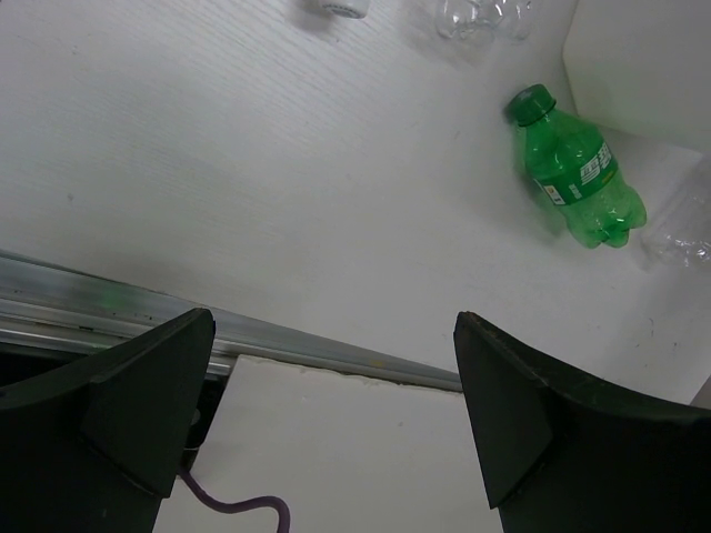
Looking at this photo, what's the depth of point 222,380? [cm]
It's roughly 36.1cm from the lens.
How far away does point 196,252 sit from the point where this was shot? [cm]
Roughly 31.2cm.
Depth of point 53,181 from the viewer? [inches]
It's roughly 10.4in from the lens.
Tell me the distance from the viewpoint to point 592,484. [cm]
Looks like 6.6cm.
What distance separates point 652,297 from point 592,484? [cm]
It's about 59.6cm.
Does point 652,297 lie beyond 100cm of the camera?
no
